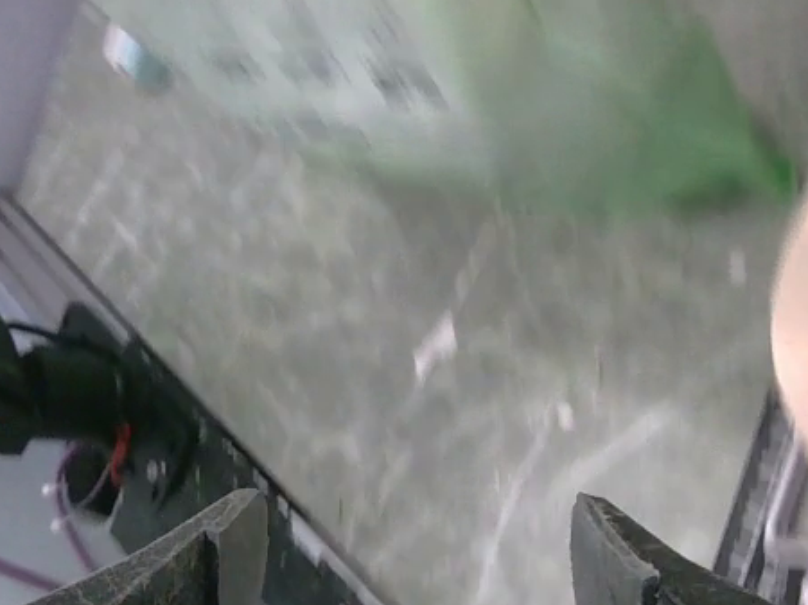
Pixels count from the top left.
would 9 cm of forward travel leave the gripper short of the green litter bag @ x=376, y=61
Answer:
yep
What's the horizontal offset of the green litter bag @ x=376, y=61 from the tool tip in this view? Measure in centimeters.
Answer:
1.7 cm to the left
